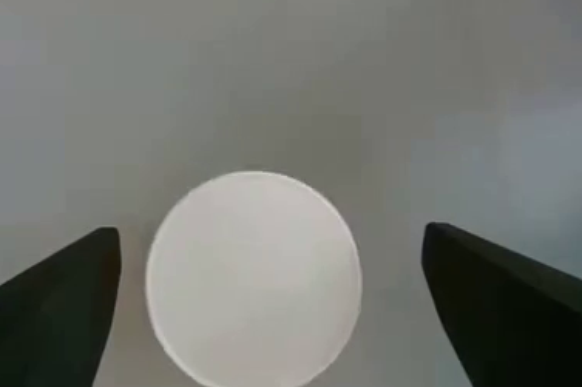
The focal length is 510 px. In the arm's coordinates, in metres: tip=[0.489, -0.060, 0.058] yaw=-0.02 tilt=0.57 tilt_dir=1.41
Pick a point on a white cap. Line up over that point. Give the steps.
White cap: pixel (253, 282)
Going straight down, the gripper lands at: (283, 251)
Error right in the picture: about -0.008 m
Error up in the picture: about -0.006 m
Picture right, in the arm's axes = (cos(yaw), sin(yaw)) = (cos(-0.02), sin(-0.02)) = (1.000, -0.020)
Picture up, in the arm's axes = (-sin(yaw), cos(yaw)) = (0.020, 1.000)
Move = error right * picture right + error up * picture up = -0.008 * (1.000, -0.020) + (-0.006) * (0.020, 1.000) = (-0.008, -0.006) m
Target = tip + move = (0.489, -0.060) + (-0.008, -0.006) = (0.481, -0.066) m
Distance to move = sqrt((-0.008)^2 + (-0.006)^2) = 0.010 m
Lined up to begin with (within 0.02 m)? 0.010 < 0.02, so yes
